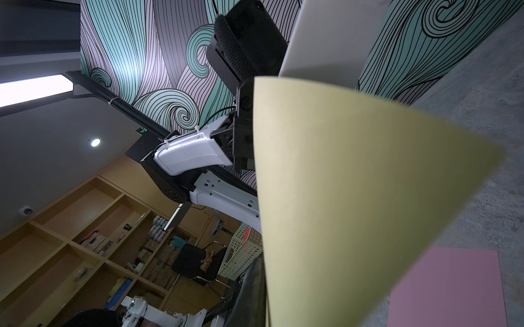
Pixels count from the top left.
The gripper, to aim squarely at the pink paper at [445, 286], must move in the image down.
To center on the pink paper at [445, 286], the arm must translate right.
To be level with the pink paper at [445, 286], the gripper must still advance eight centimetres.
